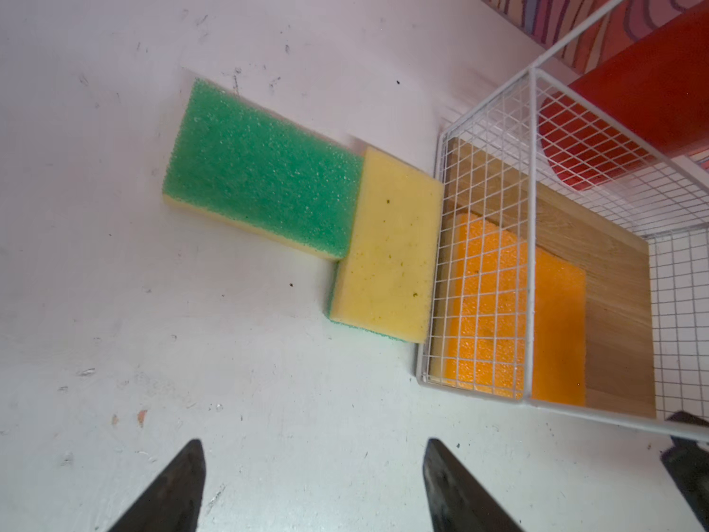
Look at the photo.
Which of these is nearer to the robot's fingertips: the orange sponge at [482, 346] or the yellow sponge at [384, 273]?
yellow sponge

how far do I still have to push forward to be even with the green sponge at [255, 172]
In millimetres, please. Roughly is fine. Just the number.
136

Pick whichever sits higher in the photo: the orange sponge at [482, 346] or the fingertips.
the orange sponge at [482, 346]

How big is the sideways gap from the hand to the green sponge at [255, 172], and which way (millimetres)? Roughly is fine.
left 32

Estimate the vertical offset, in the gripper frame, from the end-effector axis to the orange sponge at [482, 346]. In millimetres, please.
down 49

